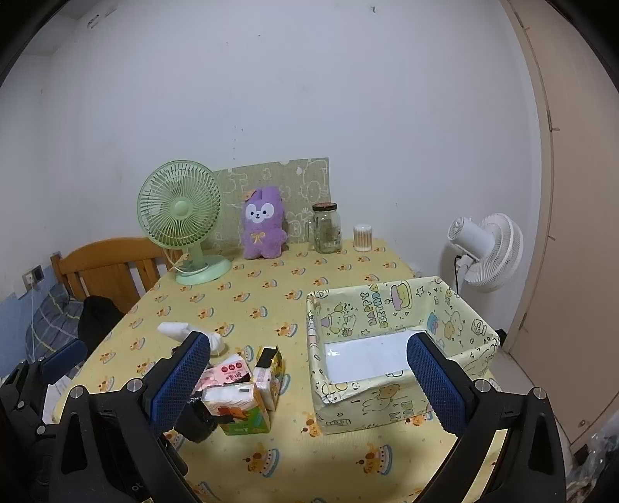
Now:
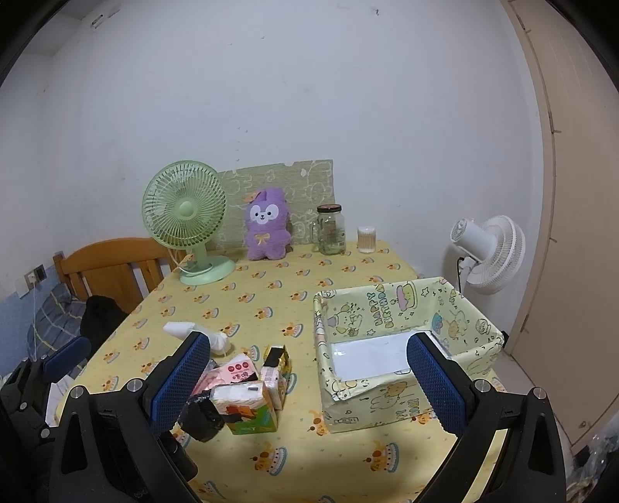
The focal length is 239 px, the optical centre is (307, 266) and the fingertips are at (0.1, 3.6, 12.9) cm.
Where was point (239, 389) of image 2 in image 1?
[230, 390]
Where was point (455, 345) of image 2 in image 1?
[451, 346]
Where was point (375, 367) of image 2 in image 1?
[371, 368]
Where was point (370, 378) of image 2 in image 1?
[360, 381]
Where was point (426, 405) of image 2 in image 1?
[421, 407]
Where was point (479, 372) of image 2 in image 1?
[475, 374]
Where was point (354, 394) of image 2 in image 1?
[345, 397]
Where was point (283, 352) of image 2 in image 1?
[276, 352]
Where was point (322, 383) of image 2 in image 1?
[313, 385]
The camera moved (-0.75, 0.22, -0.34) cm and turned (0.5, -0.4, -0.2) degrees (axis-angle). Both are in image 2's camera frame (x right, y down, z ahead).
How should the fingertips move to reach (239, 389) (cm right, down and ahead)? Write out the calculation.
Match in image 1: (230, 390)
Lens distortion: too large to triangulate
Estimated depth ~ 20.8 cm
Right of the camera ~ -6.8 cm
Down from the camera ~ 12.1 cm
Offset = (right, down, depth) - fingertips = (-6.8, 12.1, 20.8) - (0.1, 3.6, 12.9) = (-6.9, 8.5, 7.9) cm
Between the fingers? no
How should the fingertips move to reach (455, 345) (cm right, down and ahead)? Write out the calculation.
Match in image 1: (451, 346)
Lens distortion: too large to triangulate
Estimated depth ~ 26.6 cm
Right of the camera ~ 20.1 cm
Down from the camera ~ 10.6 cm
Offset = (right, down, depth) - fingertips = (20.1, 10.6, 26.6) - (0.1, 3.6, 12.9) = (20.0, 7.0, 13.7) cm
Between the fingers? no
